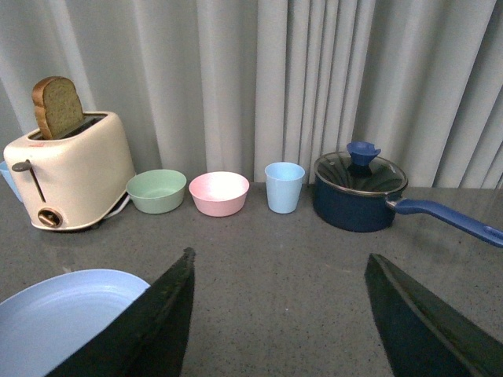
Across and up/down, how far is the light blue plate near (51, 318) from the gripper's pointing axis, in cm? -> Go 26 cm left and 26 cm down.
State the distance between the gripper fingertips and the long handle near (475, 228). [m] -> Around 0.43 m to the long handle near (475, 228).
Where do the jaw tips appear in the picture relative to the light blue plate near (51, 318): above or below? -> The jaw tips appear above the light blue plate near (51, 318) in the picture.
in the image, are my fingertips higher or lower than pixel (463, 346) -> In the image, the fingertips appear higher than pixel (463, 346).
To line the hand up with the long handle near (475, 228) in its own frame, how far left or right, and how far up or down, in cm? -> Move 29 cm right and 18 cm down.
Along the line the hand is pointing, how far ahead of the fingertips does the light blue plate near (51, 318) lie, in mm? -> About 178 mm, forward only.
